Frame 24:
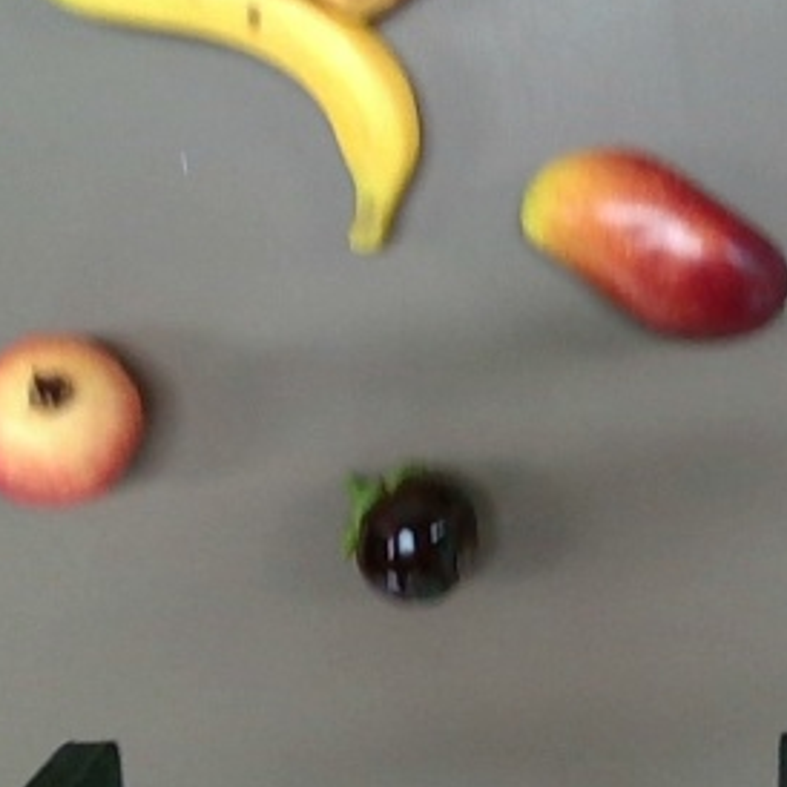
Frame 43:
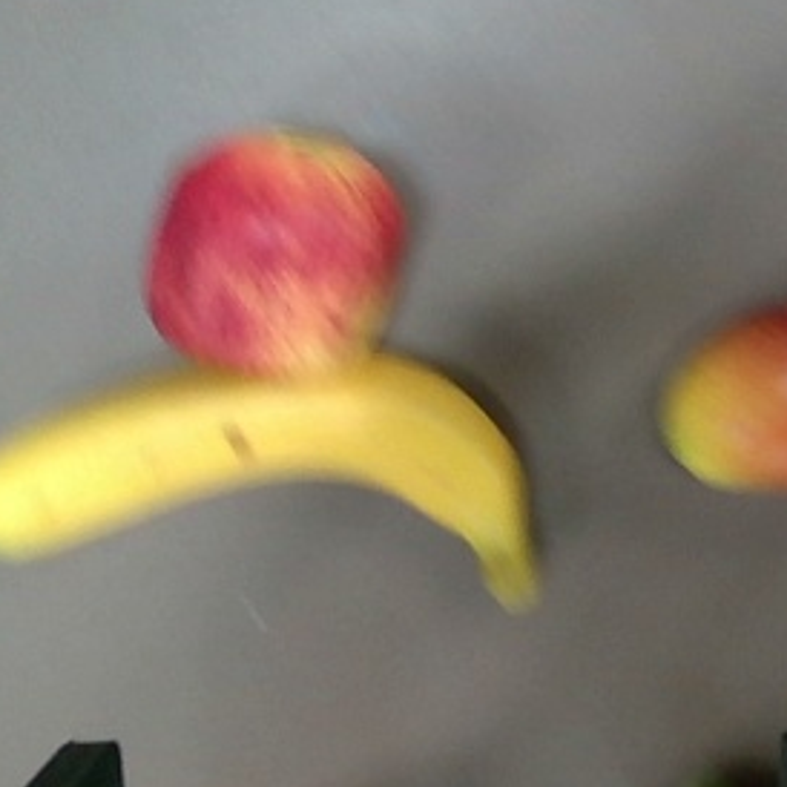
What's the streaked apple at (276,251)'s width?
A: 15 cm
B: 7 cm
B: 7 cm
